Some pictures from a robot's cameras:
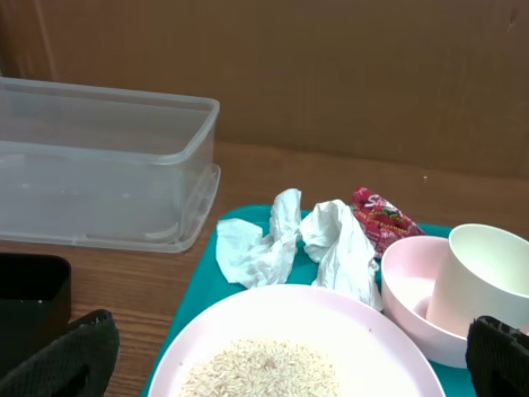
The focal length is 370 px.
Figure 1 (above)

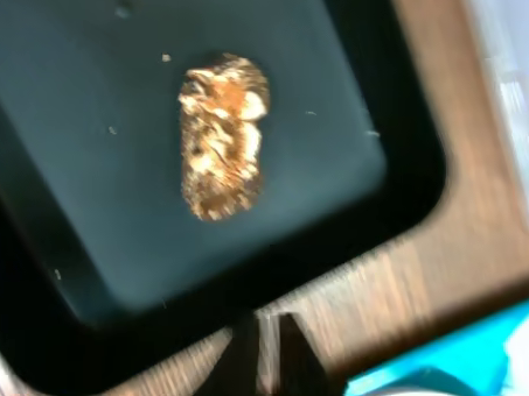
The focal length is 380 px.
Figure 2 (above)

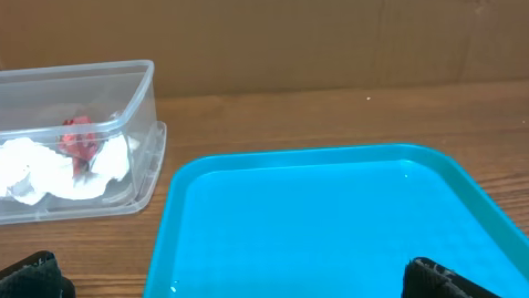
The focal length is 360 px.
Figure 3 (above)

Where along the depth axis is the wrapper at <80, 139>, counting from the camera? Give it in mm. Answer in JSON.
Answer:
{"estimate_mm": 315}
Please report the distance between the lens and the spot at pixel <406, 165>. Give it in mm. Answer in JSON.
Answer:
{"estimate_mm": 413}
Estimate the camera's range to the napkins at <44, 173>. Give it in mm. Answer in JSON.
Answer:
{"estimate_mm": 352}
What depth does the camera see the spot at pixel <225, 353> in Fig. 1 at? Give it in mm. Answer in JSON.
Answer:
{"estimate_mm": 264}
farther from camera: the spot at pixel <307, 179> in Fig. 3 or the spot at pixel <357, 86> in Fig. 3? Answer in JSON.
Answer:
{"estimate": "spot at pixel <357, 86> in Fig. 3"}
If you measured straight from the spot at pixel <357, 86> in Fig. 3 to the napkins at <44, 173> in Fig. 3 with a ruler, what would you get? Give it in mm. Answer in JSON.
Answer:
{"estimate_mm": 482}
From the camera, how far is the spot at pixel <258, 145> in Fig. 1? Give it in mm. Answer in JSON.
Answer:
{"estimate_mm": 622}
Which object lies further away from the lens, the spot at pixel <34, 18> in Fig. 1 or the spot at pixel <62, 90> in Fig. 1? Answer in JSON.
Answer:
{"estimate": "spot at pixel <34, 18> in Fig. 1"}
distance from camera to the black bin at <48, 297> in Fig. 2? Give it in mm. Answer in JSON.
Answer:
{"estimate_mm": 171}
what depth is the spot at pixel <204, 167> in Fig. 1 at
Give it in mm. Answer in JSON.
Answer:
{"estimate_mm": 435}
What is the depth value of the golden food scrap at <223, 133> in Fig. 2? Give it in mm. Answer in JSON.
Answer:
{"estimate_mm": 171}
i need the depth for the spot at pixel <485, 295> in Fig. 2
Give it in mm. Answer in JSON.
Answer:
{"estimate_mm": 218}
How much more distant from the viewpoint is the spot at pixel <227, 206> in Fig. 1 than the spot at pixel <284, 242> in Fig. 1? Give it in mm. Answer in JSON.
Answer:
{"estimate_mm": 123}
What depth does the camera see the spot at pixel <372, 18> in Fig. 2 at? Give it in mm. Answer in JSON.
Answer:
{"estimate_mm": 160}
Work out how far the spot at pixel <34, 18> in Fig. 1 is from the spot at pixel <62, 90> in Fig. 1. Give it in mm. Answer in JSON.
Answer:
{"estimate_mm": 207}
